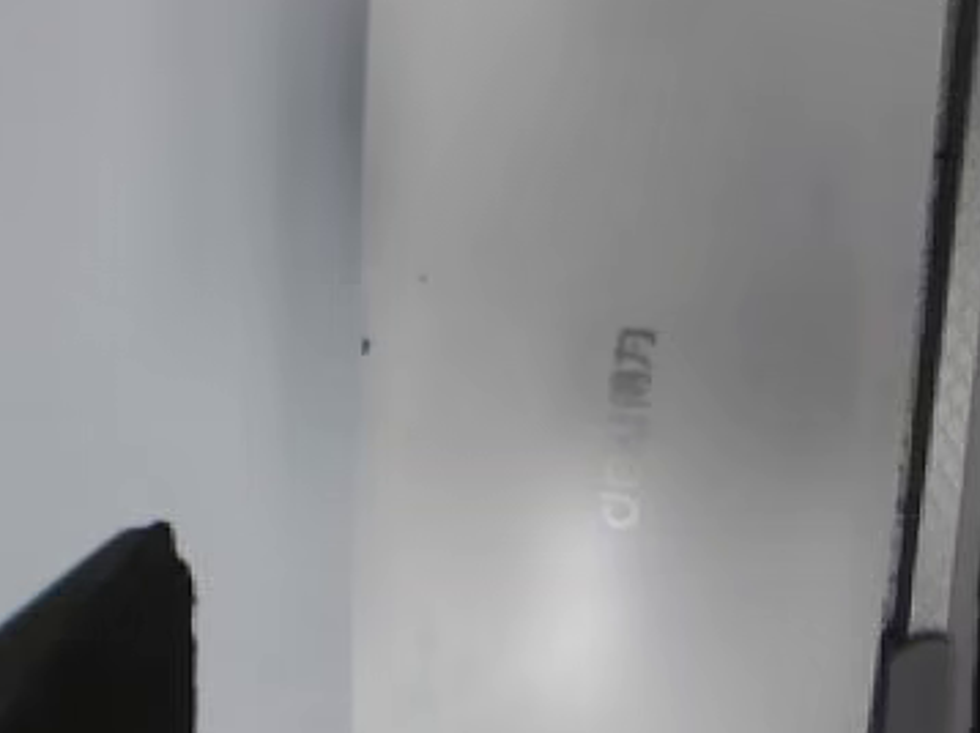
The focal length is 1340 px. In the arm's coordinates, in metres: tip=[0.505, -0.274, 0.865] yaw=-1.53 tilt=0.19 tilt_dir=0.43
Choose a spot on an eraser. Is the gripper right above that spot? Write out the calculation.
Eraser: pixel (641, 362)
Going straight down, the gripper lands at: (594, 481)
Gap right in the image ~ 0.006 m
Gap up in the image ~ 0.014 m
Image right, in the arm's axes = (cos(yaw), sin(yaw)) = (cos(-1.53), sin(-1.53)) = (0.041, -0.999)
Image up, in the arm's axes = (-sin(yaw), cos(yaw)) = (0.999, 0.041)
Move = gap right * image right + gap up * image up = 0.006 * (0.041, -0.999) + 0.014 * (0.999, 0.041) = (0.014, -0.005) m
New position = tip + move = (0.505, -0.274) + (0.014, -0.005) = (0.519, -0.279) m
Length of the move = sqrt(0.014**2 + (-0.005)**2) = 0.015 m
Lined up (within 0.02 m)? 0.015 < 0.02, so yes
